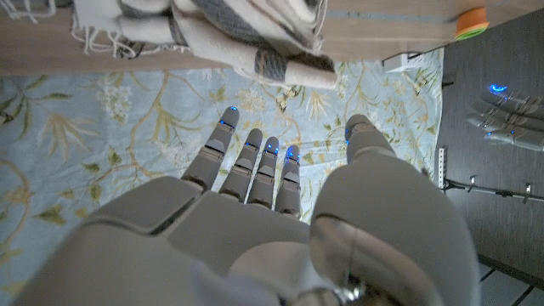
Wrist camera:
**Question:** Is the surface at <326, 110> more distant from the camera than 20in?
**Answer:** Yes

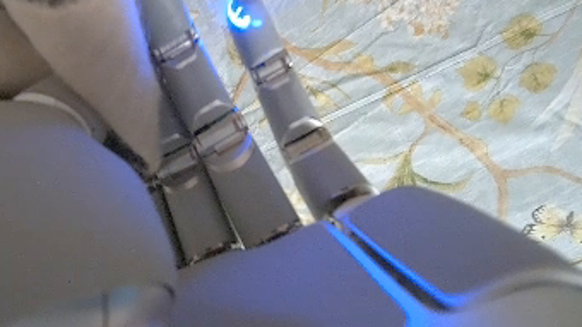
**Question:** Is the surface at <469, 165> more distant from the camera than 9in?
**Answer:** Yes

